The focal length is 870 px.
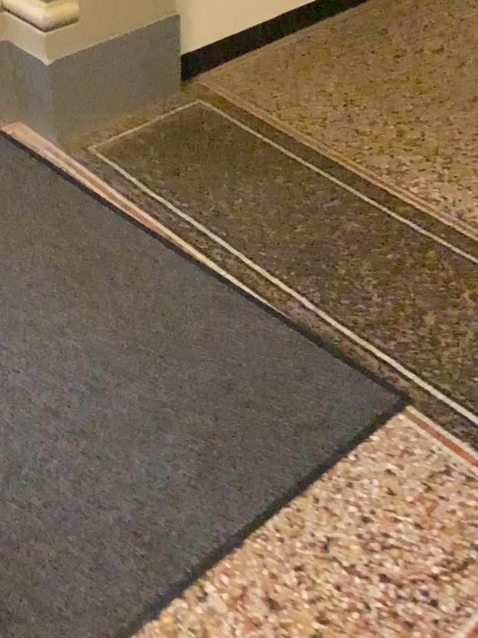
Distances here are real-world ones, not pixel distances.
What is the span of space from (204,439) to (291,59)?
191cm

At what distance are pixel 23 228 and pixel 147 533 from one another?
3.67ft

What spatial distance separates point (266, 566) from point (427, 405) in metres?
0.58

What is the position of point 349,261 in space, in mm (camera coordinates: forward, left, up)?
(2459, -307, 159)

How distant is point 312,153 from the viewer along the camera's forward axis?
286 cm

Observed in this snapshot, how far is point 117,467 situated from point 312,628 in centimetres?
54

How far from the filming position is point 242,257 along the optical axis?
2.45m

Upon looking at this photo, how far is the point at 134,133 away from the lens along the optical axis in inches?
114

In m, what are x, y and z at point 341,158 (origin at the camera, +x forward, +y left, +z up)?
(2.85, -0.33, 0.52)

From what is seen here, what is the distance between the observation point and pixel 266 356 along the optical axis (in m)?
2.15

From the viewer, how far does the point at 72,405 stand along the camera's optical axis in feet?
6.57

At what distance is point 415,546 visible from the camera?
1.76 m

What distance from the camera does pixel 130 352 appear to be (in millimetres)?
2139

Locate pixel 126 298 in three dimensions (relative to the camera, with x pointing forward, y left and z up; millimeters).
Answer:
(2295, 296, 53)

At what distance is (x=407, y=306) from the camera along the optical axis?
232 centimetres

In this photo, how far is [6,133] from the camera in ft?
9.50

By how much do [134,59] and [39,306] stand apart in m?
1.07
